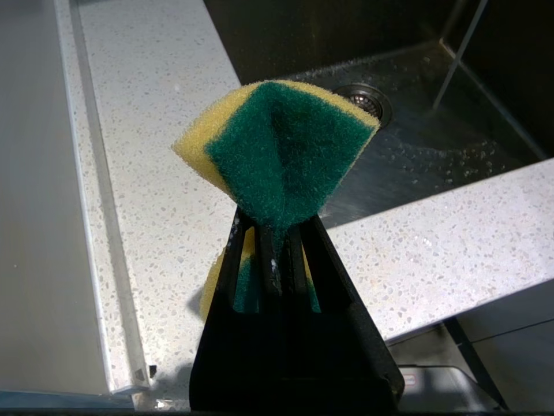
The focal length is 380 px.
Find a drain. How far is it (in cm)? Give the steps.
Pixel: (362, 94)
Edges: (348, 85), (391, 116)
Span in pixels = √((391 − 348)² + (116 − 85)²) = 53 px
Physical span ≈ 9.7 cm
Distance = focal length × physical span / span in pixels = 380 × 9.7 / 53 = 69.5 cm
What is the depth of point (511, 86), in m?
0.651
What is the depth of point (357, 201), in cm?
57.8
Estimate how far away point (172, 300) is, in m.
0.302
